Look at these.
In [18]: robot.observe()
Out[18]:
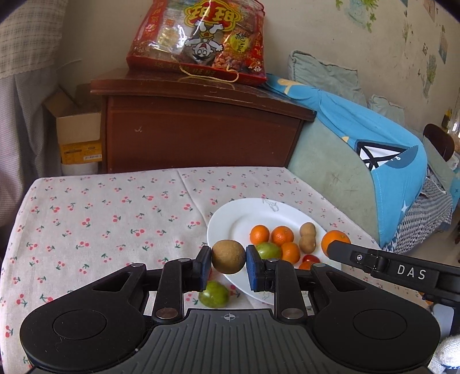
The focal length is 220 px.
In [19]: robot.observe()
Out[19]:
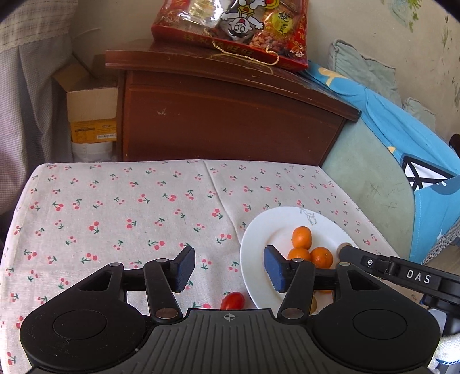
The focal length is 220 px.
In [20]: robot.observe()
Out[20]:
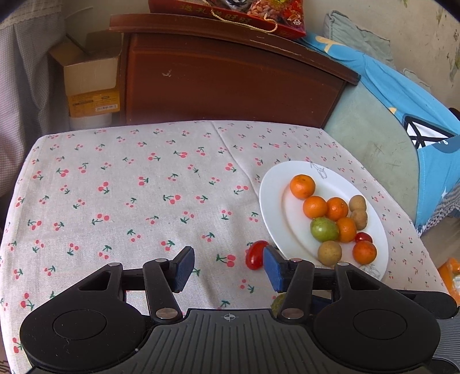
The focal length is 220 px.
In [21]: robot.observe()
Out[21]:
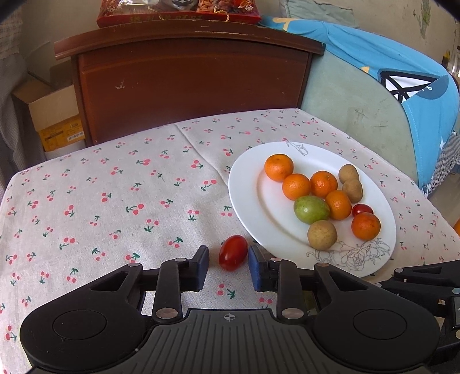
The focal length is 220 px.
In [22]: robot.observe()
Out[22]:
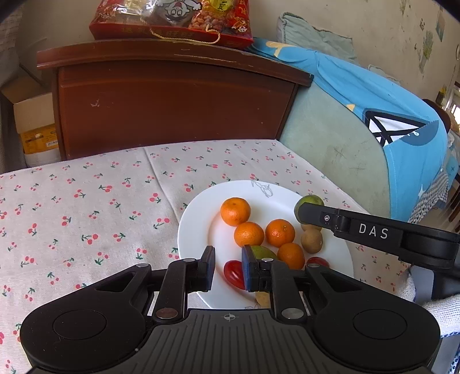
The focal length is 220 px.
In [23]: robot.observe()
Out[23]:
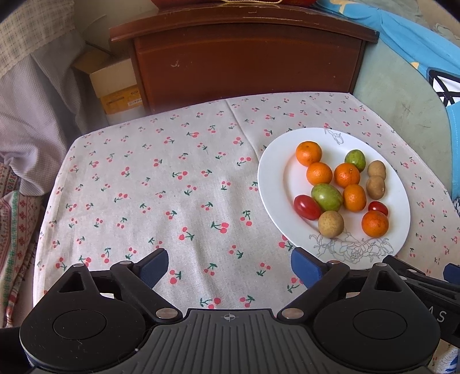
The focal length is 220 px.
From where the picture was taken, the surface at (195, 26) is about 24.9 centimetres away.
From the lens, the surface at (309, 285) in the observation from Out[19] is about 7.7 centimetres away.
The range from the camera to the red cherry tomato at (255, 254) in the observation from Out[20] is 18.7 centimetres.
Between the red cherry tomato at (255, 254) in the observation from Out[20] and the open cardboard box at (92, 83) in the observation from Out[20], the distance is 43.9 centimetres.
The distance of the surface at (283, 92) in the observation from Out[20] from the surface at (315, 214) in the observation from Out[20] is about 25.7 centimetres.
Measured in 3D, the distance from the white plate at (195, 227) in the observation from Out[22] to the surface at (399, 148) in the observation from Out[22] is 31.5 centimetres.
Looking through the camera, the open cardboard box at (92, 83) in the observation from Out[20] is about 32.5 centimetres away.
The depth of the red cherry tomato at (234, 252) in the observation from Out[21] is 15.9 centimetres.
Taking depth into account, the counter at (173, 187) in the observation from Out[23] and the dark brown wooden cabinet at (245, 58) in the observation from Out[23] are 25.3 centimetres apart.
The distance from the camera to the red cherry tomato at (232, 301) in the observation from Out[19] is 18.7 centimetres.
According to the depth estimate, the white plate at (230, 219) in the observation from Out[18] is 31.7 centimetres from the camera.
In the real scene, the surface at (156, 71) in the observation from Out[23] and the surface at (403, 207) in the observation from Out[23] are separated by 42.1 centimetres, point to point.
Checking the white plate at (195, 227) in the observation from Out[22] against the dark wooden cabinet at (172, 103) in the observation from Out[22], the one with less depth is the white plate.
